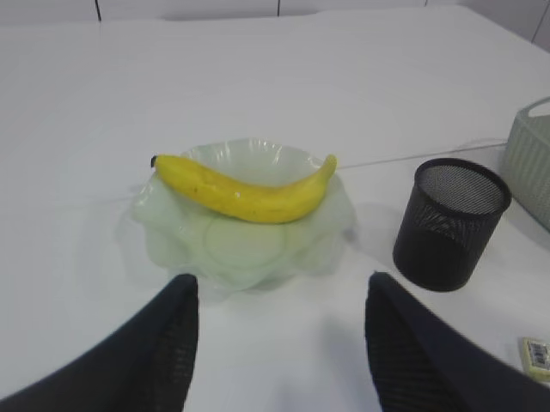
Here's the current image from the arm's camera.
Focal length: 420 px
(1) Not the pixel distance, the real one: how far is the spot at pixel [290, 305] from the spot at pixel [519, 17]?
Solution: approx. 122.3 cm
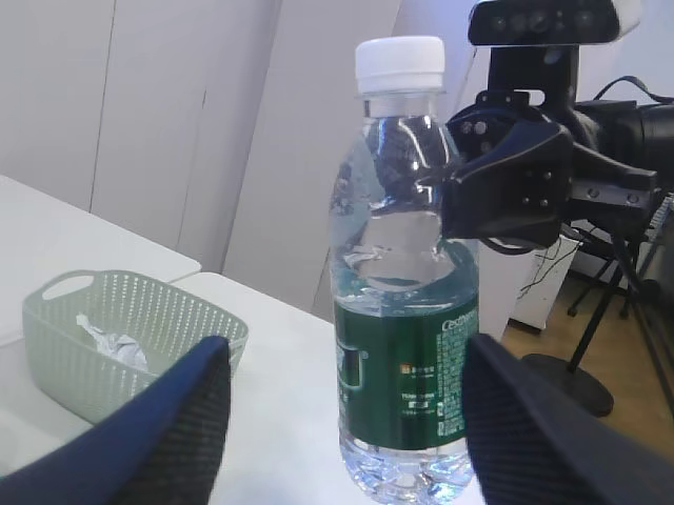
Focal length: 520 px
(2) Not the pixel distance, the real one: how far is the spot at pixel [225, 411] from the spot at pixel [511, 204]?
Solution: approx. 16.0 cm
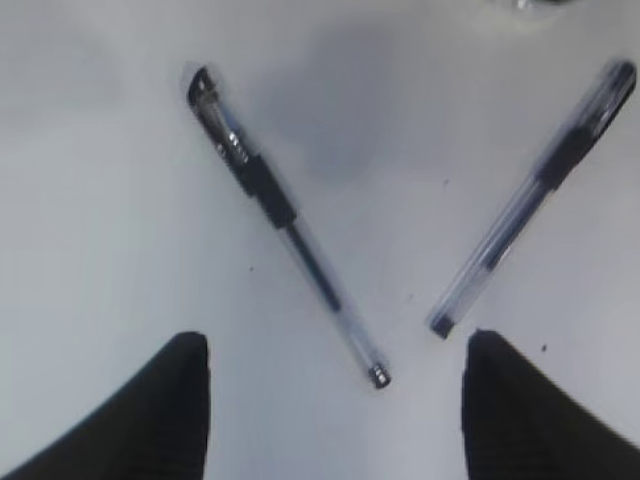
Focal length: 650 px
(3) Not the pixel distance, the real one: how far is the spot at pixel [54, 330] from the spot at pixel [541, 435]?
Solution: approx. 21.1 cm
